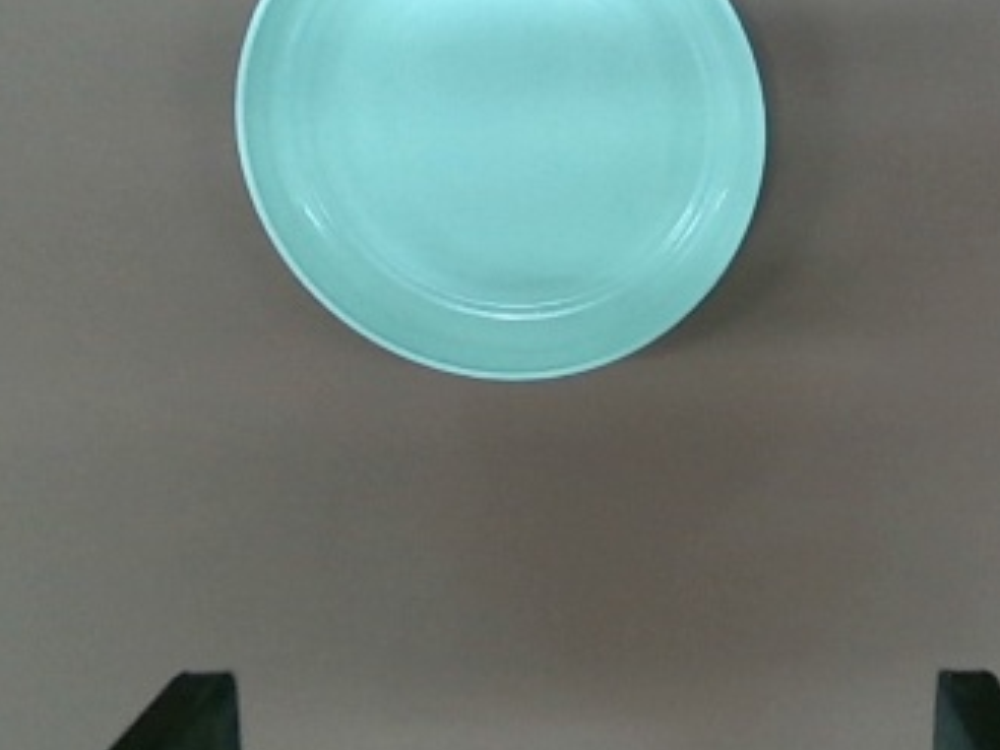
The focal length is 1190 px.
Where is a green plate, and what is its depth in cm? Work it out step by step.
Pixel: (504, 99)
Edges: (239, 120), (763, 120)
Size in the image = 763 - 239 = 524 px
Actual size ~ 19.6 cm
Depth = focal length * actual size / size in the image = 1190 * 19.6 / 524 = 44.5 cm
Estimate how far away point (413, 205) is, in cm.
47.0
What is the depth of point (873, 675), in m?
0.549
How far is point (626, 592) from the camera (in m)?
0.536
